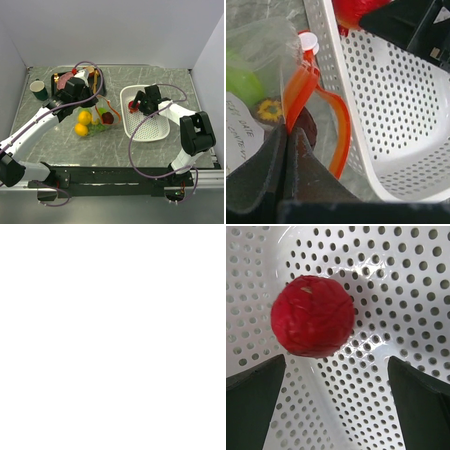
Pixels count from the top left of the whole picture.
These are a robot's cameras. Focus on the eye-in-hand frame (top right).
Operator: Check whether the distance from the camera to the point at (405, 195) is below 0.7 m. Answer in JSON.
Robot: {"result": true}
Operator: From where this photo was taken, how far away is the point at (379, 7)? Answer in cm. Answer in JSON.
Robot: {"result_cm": 35.3}
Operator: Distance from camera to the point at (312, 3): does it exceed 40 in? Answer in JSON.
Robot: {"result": false}
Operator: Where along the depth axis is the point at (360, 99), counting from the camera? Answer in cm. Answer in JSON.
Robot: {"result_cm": 44.6}
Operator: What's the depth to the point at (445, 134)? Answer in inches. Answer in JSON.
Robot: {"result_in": 20.5}
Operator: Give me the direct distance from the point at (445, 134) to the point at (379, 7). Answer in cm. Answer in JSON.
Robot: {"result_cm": 24.6}
